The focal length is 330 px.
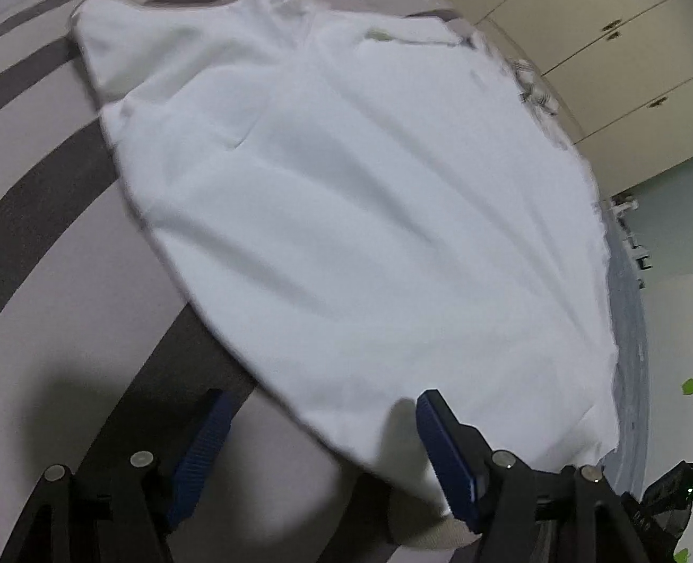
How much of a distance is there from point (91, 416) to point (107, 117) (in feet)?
0.37

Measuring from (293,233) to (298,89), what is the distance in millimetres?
87

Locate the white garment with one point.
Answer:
(361, 213)

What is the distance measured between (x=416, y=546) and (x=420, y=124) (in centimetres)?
23.7

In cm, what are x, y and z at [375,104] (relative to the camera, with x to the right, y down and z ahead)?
(1.9, -10.8, 17.8)

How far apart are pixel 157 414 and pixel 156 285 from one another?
0.04 m

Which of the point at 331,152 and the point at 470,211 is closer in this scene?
the point at 331,152

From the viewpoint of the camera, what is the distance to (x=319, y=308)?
11.5cm

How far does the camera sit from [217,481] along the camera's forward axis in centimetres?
7.9

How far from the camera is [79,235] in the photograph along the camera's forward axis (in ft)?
0.26

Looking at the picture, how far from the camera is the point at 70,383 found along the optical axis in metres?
0.06

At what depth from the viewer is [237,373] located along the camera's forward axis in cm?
9.5

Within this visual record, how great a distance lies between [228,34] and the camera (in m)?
0.12

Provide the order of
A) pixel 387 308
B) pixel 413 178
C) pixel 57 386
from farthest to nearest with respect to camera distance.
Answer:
pixel 413 178
pixel 387 308
pixel 57 386

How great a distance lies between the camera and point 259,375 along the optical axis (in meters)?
0.10

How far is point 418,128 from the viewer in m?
0.19

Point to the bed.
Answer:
[16, 254]

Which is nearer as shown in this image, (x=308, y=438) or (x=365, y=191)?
(x=308, y=438)

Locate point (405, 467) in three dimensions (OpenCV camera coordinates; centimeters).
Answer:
(2.4, 7.1, 11.0)
